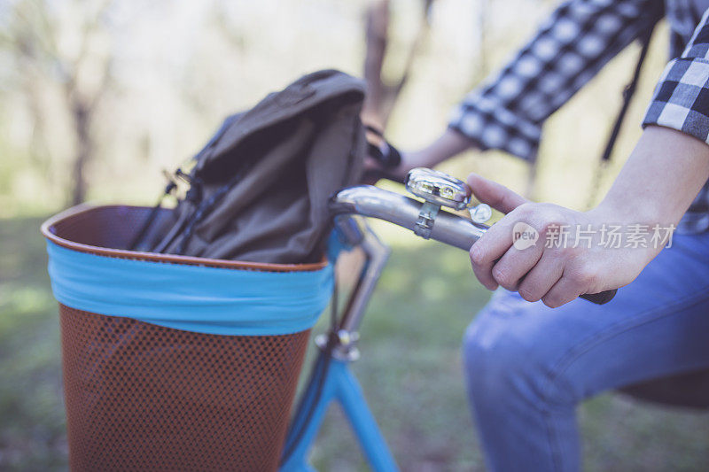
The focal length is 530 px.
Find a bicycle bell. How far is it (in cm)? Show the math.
Pixel: (435, 196)
Endpoints: (418, 236), (445, 174)
Apparent size = √((445 − 418)² + (236 − 174)²) = 68 px
True size ≈ 6.0 cm
Distance = focal length × true size ÷ apparent size = 530 × 6.0 ÷ 68 = 46.8 cm
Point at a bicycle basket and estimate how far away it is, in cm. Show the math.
Pixel: (175, 350)
Endpoints: (50, 267), (286, 421)
Apparent size = √((286 − 50)² + (421 − 267)²) = 282 px
True size ≈ 29.0 cm
Distance = focal length × true size ÷ apparent size = 530 × 29.0 ÷ 282 = 54.5 cm
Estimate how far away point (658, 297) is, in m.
0.677
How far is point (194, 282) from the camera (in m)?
0.520
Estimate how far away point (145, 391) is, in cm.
54.8
